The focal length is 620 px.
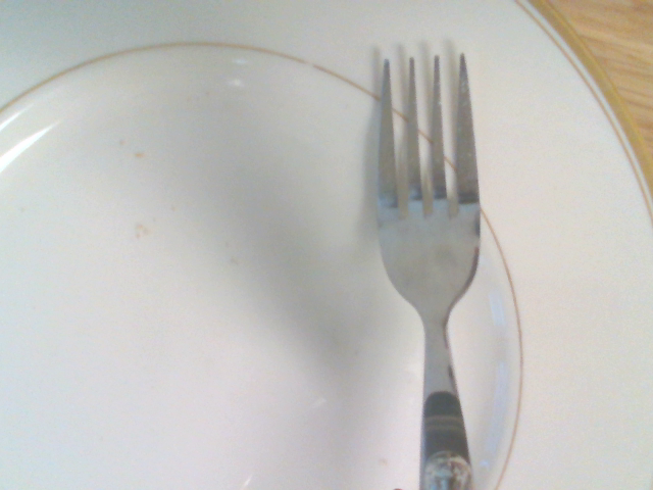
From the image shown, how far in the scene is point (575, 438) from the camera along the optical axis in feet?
0.555

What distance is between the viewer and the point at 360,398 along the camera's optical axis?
17.6cm

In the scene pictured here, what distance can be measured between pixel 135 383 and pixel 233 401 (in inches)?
1.05

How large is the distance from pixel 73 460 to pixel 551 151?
152 mm

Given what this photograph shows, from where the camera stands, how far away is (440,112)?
166 mm

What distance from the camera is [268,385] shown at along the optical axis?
17.3 cm

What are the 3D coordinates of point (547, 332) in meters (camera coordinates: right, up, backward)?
(0.060, -0.025, -0.169)

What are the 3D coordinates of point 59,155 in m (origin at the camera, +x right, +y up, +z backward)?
(-0.069, 0.022, -0.161)

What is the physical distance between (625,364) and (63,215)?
153 millimetres

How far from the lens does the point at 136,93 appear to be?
0.161 m

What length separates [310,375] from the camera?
17.4 centimetres

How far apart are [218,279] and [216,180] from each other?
0.088 feet

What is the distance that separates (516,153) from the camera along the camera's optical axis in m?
0.166

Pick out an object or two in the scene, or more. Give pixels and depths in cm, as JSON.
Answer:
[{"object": "fork", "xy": [428, 235], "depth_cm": 16.6}]

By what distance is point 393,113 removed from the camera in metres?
0.166
